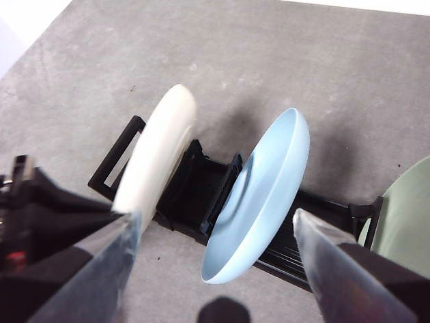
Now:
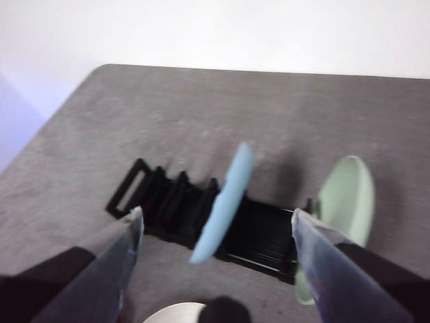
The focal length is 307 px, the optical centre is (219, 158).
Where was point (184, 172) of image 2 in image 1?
[197, 140]
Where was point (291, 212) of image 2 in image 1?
[340, 206]
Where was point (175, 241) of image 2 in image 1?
[180, 230]
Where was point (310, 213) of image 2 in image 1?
[377, 217]
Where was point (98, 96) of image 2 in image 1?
[87, 25]
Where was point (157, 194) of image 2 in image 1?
hidden
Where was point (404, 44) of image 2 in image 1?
out of view
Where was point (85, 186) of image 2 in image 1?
[68, 143]
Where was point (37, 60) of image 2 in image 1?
out of view
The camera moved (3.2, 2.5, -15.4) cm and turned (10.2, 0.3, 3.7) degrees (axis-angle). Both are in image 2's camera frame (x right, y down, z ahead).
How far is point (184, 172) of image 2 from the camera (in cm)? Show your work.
Same point in image 1: (197, 140)
Lens distortion: small
With the camera's turn undone = (197, 140) rotated by (-10.2, -0.3, -3.7) degrees = (196, 196)
Disparity in y = 196 − 172 = 24 px
Pixels from centre = 196 − 158 = 38 px
Depth = (focal length × move down − pixels from centre × move ahead) / disparity = (307 × 2.5 − 38 × (-15.4)) / 24 = (767.5 − (-585.2)) / 24 = 1352.7 / 24 = 56.4 cm
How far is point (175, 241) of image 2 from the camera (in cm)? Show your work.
Same point in image 1: (180, 230)
Lens distortion: small
With the camera's turn undone = (180, 230) rotated by (-10.2, -0.3, -3.7) degrees = (183, 294)
Disparity in y = 294 − 241 = 53 px
Pixels from centre = 294 − 158 = 136 px
Depth = (focal length × move down − pixels from centre × move ahead) / disparity = (307 × 2.5 − 136 × (-15.4)) / 53 = (767.5 − (-2094.4)) / 53 = 2861.9 / 53 = 54.0 cm
